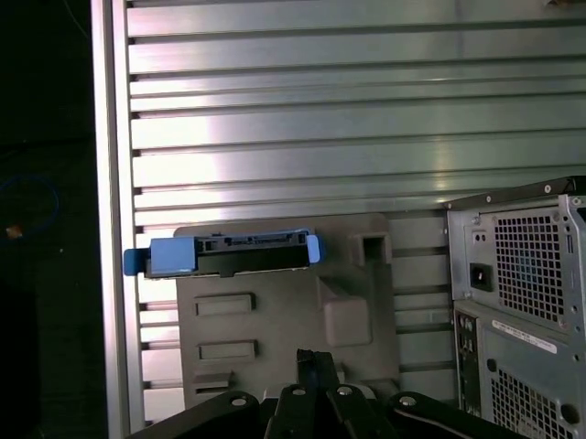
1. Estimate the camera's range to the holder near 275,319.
36.4 centimeters.
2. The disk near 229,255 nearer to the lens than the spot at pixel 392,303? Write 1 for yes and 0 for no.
1
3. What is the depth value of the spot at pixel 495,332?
29.4 centimeters.
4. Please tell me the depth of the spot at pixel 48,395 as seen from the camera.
114.8 centimeters.
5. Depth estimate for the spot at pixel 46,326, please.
115.6 centimeters.
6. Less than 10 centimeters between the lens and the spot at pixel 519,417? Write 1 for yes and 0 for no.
0
